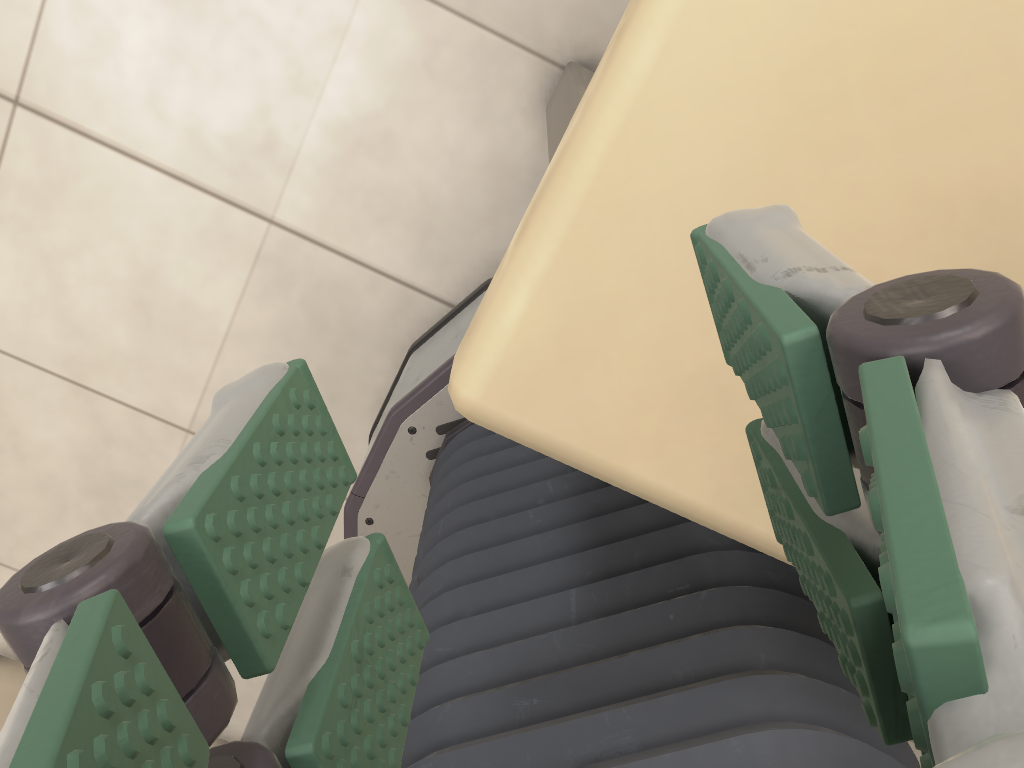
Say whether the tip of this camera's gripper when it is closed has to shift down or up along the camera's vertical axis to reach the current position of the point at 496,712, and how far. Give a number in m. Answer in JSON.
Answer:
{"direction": "down", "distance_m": 0.165}

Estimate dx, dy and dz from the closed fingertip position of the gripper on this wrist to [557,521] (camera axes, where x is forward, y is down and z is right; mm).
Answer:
(579, 84, 28)

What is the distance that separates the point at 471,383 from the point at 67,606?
0.985 feet

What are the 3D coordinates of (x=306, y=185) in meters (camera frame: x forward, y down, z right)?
(1.108, -0.226, -0.234)

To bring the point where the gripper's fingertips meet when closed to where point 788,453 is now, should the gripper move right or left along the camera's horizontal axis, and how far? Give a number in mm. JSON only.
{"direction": "right", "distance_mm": 24}

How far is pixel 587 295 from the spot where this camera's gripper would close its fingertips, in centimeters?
24.7

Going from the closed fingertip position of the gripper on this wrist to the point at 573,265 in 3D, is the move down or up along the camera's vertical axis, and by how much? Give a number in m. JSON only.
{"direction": "up", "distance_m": 0.060}

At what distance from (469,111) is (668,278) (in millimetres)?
761

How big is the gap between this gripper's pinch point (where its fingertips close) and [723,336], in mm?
32

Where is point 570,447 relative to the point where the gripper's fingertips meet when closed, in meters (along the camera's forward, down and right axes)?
(0.266, 0.010, 0.019)

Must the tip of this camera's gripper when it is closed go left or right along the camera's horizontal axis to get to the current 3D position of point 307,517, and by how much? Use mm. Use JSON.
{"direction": "left", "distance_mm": 31}

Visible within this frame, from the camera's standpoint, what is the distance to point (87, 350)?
1.192m

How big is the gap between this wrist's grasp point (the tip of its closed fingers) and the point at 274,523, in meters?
0.036

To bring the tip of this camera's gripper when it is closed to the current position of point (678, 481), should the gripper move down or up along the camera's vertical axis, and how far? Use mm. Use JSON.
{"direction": "down", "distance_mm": 24}

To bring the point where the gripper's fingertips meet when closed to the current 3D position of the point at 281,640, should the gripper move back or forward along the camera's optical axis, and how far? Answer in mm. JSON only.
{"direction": "back", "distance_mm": 21}

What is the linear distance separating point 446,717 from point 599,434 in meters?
0.235

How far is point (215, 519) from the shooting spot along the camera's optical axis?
100 mm

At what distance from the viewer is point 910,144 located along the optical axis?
1.132 feet

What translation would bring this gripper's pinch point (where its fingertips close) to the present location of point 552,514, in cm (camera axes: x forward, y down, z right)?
(58.3, 8.0, 2.5)

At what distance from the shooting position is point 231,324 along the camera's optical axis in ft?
3.853
